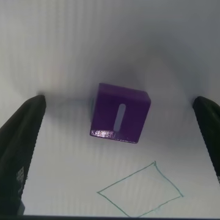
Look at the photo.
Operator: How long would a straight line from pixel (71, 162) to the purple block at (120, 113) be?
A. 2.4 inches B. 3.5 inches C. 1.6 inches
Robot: A.
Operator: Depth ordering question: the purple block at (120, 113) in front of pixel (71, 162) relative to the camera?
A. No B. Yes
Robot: B.
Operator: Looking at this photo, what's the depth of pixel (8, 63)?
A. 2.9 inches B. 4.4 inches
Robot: B.
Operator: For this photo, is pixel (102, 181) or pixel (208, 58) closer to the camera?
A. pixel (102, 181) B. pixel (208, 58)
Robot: B.
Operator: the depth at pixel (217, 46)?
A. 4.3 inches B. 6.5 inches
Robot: A.
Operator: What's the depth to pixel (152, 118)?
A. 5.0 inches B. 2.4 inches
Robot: A.
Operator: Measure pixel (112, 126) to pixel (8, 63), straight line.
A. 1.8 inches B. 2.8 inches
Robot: B.
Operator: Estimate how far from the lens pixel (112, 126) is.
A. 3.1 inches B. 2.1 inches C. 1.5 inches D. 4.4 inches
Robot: D.
